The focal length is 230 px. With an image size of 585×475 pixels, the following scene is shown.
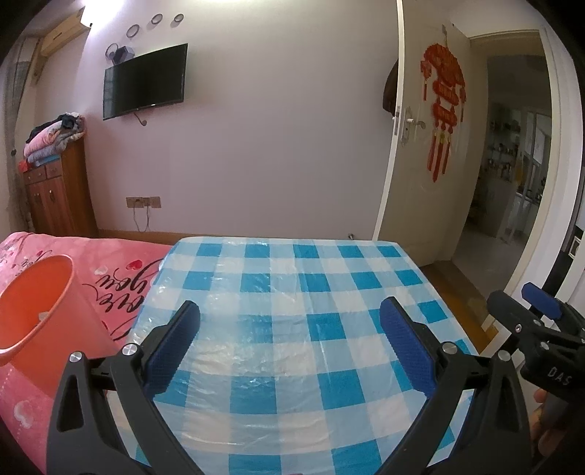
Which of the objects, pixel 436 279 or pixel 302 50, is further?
pixel 436 279

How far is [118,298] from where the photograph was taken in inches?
17.91

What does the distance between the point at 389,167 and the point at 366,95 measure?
57.2 centimetres

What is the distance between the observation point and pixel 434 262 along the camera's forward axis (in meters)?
1.61

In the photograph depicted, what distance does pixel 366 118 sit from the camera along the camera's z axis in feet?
4.16

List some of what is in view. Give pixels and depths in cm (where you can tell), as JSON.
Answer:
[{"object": "pink bedspread", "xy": [121, 270], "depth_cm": 54.5}, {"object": "small pale scrap", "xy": [44, 315]}, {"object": "table", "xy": [292, 292], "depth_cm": 40.8}, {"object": "white door", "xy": [420, 145], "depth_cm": 101.9}, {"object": "dark television", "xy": [144, 85], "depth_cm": 100.1}, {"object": "wooden cabinet", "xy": [59, 190]}]

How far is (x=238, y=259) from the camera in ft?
1.59

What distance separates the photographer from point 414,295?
411 mm

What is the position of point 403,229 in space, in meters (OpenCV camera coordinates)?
(0.710, -0.058, 1.270)

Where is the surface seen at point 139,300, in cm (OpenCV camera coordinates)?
(-38.4, 15.7, 46.6)

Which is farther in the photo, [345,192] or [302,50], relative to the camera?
[345,192]

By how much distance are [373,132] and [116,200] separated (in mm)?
2078

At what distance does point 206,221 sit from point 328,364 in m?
1.52

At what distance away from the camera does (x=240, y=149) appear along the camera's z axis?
136.1cm

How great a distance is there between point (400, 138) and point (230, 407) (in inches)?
48.07

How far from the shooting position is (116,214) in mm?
1525

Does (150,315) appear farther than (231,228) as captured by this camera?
No

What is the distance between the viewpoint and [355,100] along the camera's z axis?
1.21 meters
